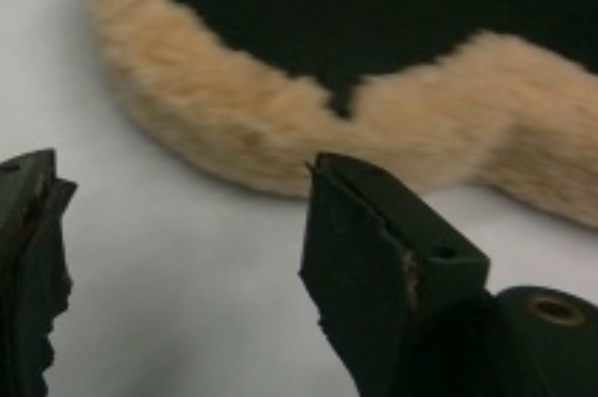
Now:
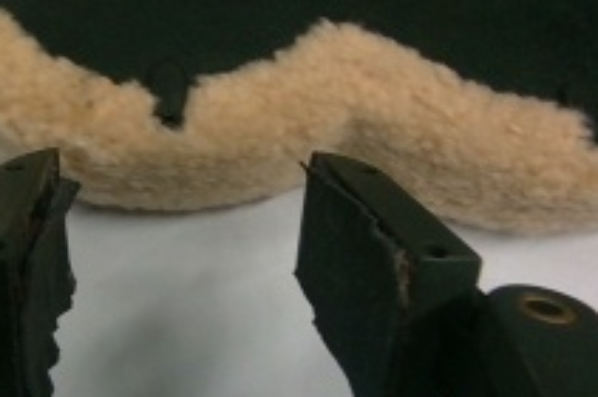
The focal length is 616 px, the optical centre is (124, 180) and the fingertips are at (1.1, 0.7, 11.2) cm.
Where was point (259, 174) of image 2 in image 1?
[417, 170]
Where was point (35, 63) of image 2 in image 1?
[218, 54]
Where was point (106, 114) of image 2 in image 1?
[283, 104]
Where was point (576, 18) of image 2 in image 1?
out of view
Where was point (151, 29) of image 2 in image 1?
[319, 31]
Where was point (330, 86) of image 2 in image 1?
[493, 92]
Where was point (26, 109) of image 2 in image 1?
[209, 94]
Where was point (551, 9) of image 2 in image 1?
out of view
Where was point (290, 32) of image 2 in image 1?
[451, 40]
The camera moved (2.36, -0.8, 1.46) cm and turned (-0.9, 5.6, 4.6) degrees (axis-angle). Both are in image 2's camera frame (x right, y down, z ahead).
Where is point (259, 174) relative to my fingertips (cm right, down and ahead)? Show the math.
Same point in image 1: (417, 170)
Lens distortion: small
Corrected for the turn = (417, 170) rotated by (0.9, -5.6, -4.6) degrees = (344, 141)
Parallax in x = 344 - 259 = 85 px
Pixels from centre = 344 - 124 = 220 px
Depth = (focal length · move right - pixels from centre · move ahead) / parallax = (616 · 2.36 - 220 · 1.46) / 85 = (1453.76 - 321.2) / 85 = 1132.56 / 85 = 13.3 cm
Right of the camera = (x - centre x) · depth / focal length = (259 - 124) · 13.3 / 616 = 2.9 cm
Down from the camera = (y - centre y) · depth / focal length = (174 - 180) · 13.3 / 616 = -0.1 cm
Offset = (right, down, depth) - fingertips = (2.9, -0.1, 13.3) - (1.1, 0.7, 11.2) = (1.8, -0.8, 2.1) cm
Is that point where the fingertips would close? no
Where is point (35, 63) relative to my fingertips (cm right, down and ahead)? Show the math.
Same point in image 1: (218, 54)
Lens distortion: small
Corrected for the turn = (218, 54) rotated by (0.9, -5.6, -4.6) degrees = (147, 40)
Parallax in x = 147 - 35 = 112 px
Pixels from centre = 147 - 124 = 23 px
Depth = (focal length · move right - pixels from centre · move ahead) / parallax = (616 · 2.36 - 23 · 1.46) / 112 = (1453.76 - 33.58) / 112 = 1420.18 / 112 = 12.7 cm
Right of the camera = (x - centre x) · depth / focal length = (35 - 124) · 12.7 / 616 = -1.8 cm
Down from the camera = (y - centre y) · depth / focal length = (63 - 180) · 12.7 / 616 = -2.4 cm
Offset = (right, down, depth) - fingertips = (-1.8, -2.4, 12.7) - (1.1, 0.7, 11.2) = (-2.9, -3.1, 1.5) cm
Is that point where the fingertips would close? no
